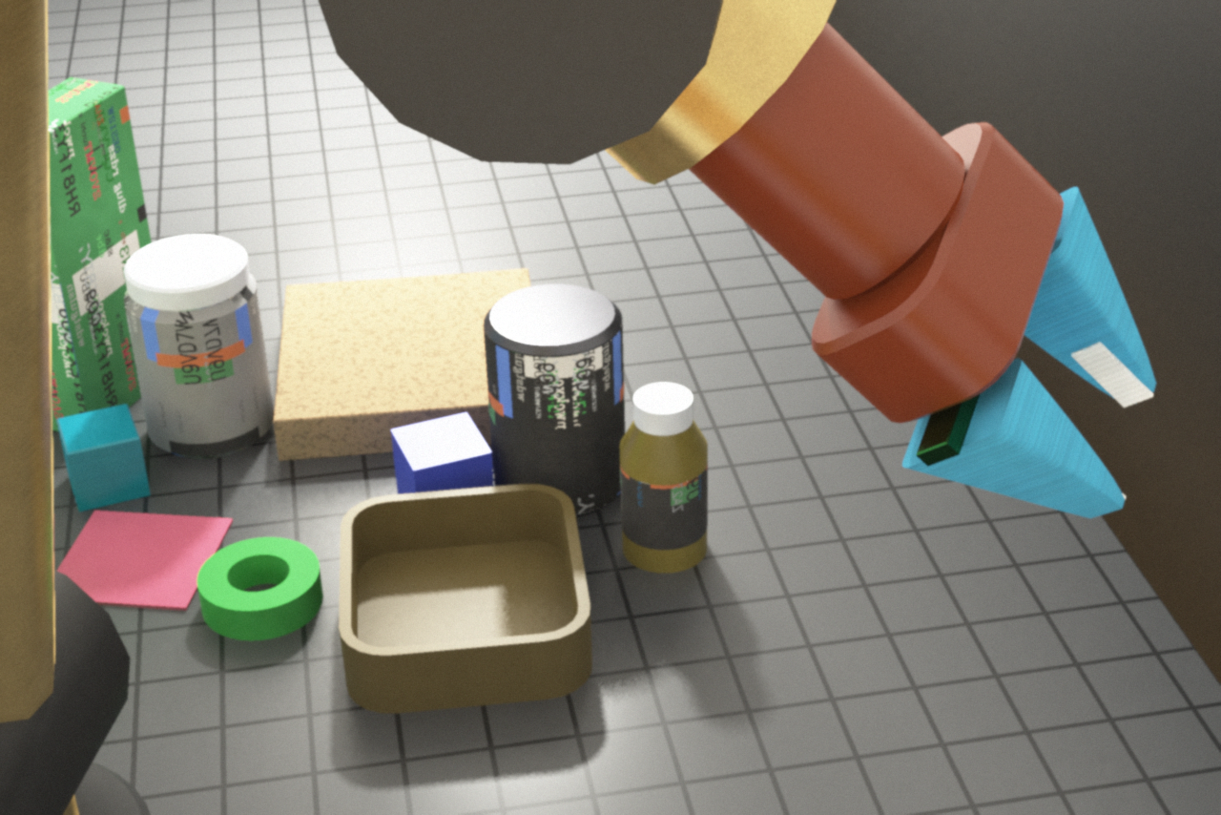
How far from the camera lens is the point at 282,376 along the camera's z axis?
1112mm

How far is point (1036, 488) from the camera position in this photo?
0.561 m

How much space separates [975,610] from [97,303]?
526 millimetres

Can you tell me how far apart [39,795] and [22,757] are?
18mm

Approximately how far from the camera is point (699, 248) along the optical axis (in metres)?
1.299

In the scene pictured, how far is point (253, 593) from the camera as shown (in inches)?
37.39

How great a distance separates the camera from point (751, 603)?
3.160 feet

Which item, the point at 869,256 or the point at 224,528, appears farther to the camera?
the point at 224,528

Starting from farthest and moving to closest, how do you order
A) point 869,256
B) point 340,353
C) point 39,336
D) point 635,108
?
point 340,353 > point 39,336 > point 869,256 > point 635,108

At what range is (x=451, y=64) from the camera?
0.477 m

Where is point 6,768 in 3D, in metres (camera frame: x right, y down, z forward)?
(-0.221, 0.132, 0.689)

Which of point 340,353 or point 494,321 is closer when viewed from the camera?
point 494,321

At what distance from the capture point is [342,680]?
0.920 m

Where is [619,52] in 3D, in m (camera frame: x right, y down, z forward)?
(0.002, -0.088, 0.469)

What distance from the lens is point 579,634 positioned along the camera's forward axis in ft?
2.937

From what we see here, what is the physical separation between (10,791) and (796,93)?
15.50 inches

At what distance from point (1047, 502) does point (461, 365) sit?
59.2cm
